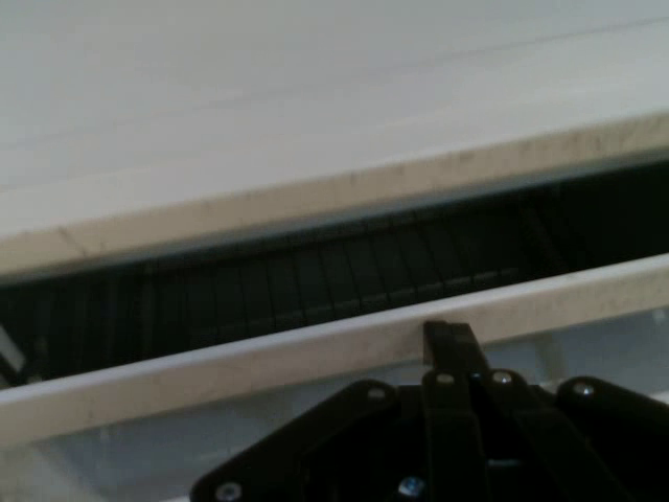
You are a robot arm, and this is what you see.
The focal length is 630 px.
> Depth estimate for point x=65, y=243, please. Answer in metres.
0.224 m, roughly.
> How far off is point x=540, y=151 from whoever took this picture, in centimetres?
It's about 23.9 cm away.
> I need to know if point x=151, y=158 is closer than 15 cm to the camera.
No
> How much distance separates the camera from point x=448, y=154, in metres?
0.233 m or so.
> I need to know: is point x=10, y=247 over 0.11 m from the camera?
Yes
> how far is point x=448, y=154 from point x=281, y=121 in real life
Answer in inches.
The distance is about 2.7 in.
